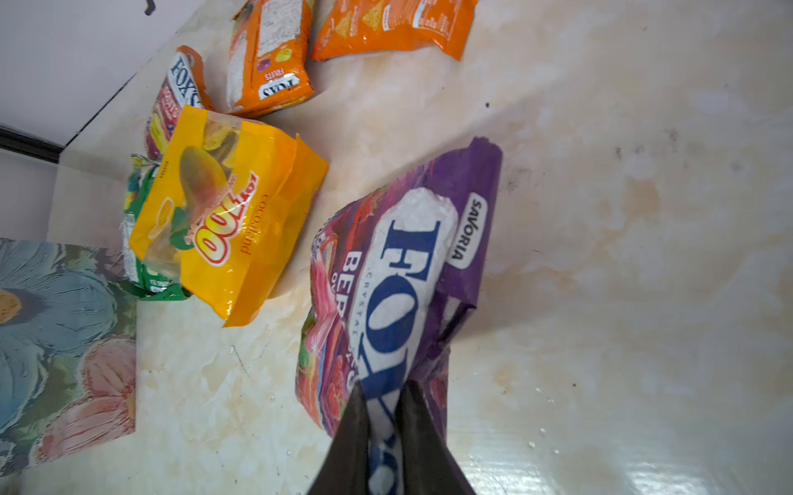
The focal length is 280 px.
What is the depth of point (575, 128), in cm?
15.9
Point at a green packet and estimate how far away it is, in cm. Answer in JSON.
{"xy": [147, 284], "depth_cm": 30.2}
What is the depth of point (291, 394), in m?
0.22
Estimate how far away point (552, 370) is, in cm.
14.5
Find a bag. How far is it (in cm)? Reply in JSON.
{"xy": [397, 251], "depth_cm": 9.9}
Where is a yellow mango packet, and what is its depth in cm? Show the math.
Position in the image: (238, 181)
Edge pixels: (190, 290), (262, 123)
Apparent size = sqrt((262 - 190)^2 + (290 - 123)^2) = 182 px
Actual size ≈ 12.3 cm
Depth = focal length * actual size / apparent size = 280 * 12.3 / 182 = 18.9 cm
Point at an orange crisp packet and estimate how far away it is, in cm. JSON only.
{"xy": [364, 24], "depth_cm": 21.6}
